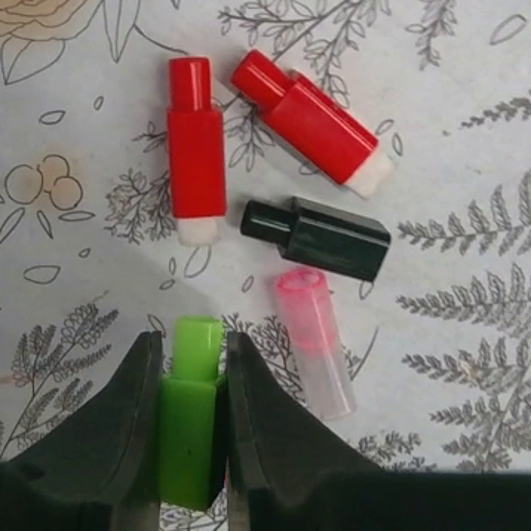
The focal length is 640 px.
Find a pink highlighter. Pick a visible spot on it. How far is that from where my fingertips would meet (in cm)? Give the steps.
Where the fingertips would meet: at (196, 342), depth ≈ 14.9 cm
Pink highlighter: at (301, 288), depth ≈ 15.4 cm
Forward = object depth - fingertip depth = 15.4 - 14.9 = 0.5 cm
Right of the fingertips ≈ 2.5 cm
Down from the fingertips ≈ -1.2 cm
Straight-line distance = √(forward² + right² + down²) = √(0.5² + 2.5² + (-1.2)²) = 2.8 cm
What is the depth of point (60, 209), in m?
0.152
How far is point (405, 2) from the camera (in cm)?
13.8
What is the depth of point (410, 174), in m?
0.153
